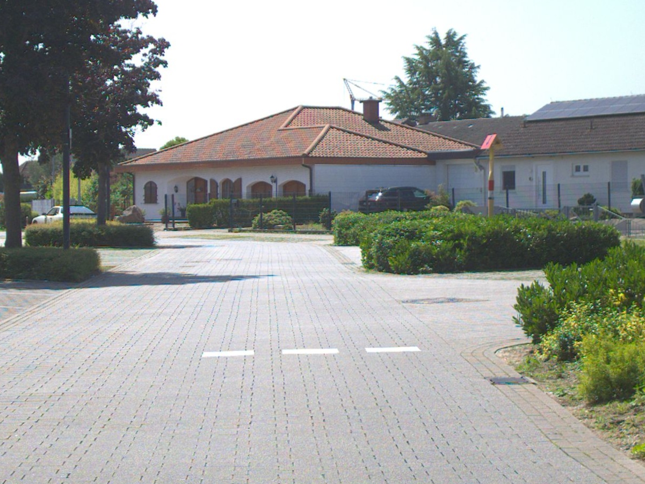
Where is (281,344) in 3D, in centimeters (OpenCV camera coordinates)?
(-40, 98, 1791)

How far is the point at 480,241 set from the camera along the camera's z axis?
1347 inches

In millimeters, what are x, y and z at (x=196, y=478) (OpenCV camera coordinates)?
(-668, 1246, 9763)

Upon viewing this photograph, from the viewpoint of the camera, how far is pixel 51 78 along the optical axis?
33.4 m

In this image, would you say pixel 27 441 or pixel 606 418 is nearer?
pixel 27 441

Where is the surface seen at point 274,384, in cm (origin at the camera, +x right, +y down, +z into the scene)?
(-38, 111, 1436)

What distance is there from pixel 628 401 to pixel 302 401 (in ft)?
7.64

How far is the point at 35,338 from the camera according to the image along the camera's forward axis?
63.5 ft

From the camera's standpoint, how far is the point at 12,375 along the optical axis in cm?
1567

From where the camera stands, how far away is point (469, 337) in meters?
18.2

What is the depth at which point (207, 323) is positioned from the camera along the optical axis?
824 inches

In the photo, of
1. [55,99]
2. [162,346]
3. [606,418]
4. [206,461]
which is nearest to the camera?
[206,461]

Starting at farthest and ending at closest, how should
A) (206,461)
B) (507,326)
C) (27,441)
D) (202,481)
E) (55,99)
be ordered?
(55,99), (507,326), (27,441), (206,461), (202,481)

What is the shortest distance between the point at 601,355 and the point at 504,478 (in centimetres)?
329

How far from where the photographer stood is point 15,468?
10.3m

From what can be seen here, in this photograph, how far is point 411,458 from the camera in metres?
10.6

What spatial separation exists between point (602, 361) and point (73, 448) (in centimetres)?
392

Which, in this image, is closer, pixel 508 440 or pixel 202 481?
pixel 202 481

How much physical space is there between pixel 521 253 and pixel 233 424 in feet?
75.0

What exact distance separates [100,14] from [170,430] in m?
25.6

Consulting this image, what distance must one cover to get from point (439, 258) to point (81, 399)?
20863 millimetres

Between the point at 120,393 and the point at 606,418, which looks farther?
the point at 120,393

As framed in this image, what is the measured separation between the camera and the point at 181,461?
10546mm
